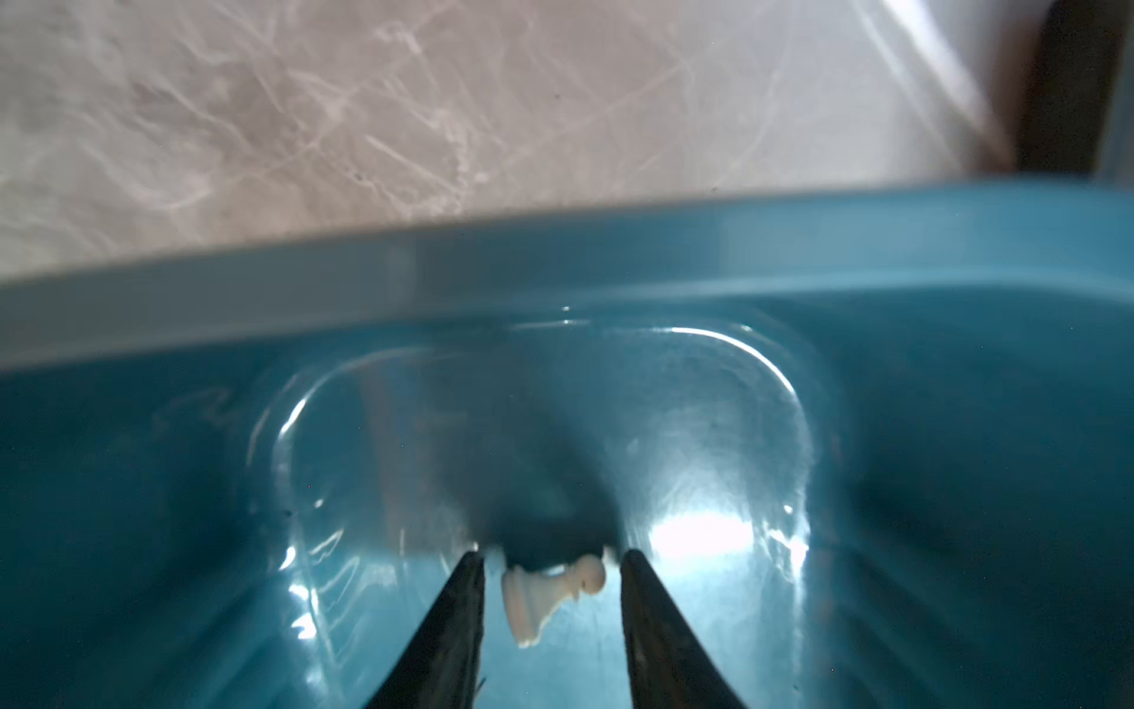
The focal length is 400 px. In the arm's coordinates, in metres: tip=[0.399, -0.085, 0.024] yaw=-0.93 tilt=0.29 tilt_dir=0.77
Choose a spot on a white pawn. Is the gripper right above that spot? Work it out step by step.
White pawn: at (541, 592)
Spot straight below the gripper: (550, 560)
Offset right in the image: about -0.003 m
Offset up in the image: about -0.007 m
Image right, in the arm's axes = (cos(yaw), sin(yaw)) = (cos(-0.93), sin(-0.93)) = (0.598, -0.802)
Image up, in the arm's axes = (-sin(yaw), cos(yaw)) = (0.802, 0.598)
Move = offset right * image right + offset up * image up = -0.003 * (0.598, -0.802) + (-0.007) * (0.802, 0.598) = (-0.007, -0.002) m
Goal = tip + move = (0.399, -0.085) + (-0.007, -0.002) = (0.392, -0.087) m
Distance to move = sqrt((-0.007)^2 + (-0.002)^2) = 0.007 m
Lined up (within 0.02 m)? 0.007 < 0.02, so yes
